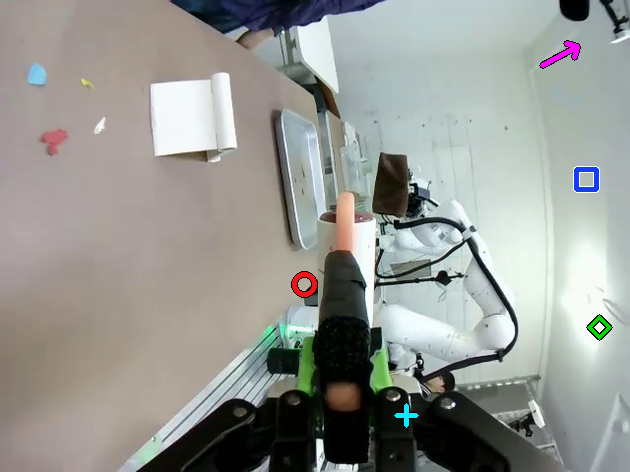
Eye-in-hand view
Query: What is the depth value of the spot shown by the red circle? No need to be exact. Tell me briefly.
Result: It's about 0.9 m away.
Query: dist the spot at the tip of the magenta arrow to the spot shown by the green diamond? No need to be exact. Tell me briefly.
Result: I get 2.2 m.
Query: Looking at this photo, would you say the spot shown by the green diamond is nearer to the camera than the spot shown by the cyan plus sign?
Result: no
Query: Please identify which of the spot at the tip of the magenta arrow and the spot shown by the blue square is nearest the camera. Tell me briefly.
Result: Pretty sure it's the spot at the tip of the magenta arrow.
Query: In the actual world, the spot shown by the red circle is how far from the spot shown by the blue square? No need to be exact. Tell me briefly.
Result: Just about 2.7 m.
